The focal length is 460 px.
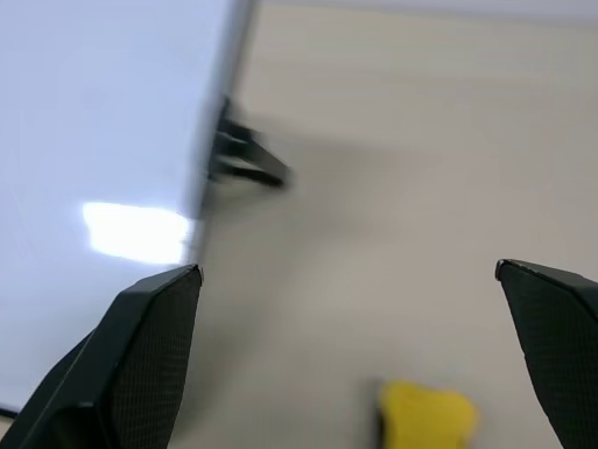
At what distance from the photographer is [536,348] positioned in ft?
0.29

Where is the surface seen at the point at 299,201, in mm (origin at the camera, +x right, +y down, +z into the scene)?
(0, -14, 280)

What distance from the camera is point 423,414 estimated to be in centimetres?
18.8

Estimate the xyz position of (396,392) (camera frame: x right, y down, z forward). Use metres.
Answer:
(0.042, 0.073, 0.196)

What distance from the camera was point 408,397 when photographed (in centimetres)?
19.4

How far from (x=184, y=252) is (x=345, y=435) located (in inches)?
3.96

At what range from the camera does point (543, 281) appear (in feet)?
0.28

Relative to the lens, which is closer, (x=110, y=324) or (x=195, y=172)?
(x=110, y=324)

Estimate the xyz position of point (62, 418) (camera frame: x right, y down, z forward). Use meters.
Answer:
(-0.030, 0.024, 0.057)

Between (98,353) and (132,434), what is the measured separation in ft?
0.04

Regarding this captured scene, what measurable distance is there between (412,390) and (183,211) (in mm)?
123

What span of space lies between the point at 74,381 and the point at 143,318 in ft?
0.04

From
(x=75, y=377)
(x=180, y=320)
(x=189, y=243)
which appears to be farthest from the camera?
(x=189, y=243)

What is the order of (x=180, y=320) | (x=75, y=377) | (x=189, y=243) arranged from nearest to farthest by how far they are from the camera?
(x=75, y=377), (x=180, y=320), (x=189, y=243)

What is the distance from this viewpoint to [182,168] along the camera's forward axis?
0.19 m

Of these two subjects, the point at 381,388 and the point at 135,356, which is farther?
the point at 381,388

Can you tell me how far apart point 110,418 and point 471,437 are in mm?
164

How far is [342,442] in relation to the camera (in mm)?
186

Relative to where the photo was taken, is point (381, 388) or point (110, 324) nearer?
point (110, 324)

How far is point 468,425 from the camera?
18.2 centimetres

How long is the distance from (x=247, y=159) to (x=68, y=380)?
175mm

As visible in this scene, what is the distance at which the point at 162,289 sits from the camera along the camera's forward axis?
80 millimetres

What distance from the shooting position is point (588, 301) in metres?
0.07
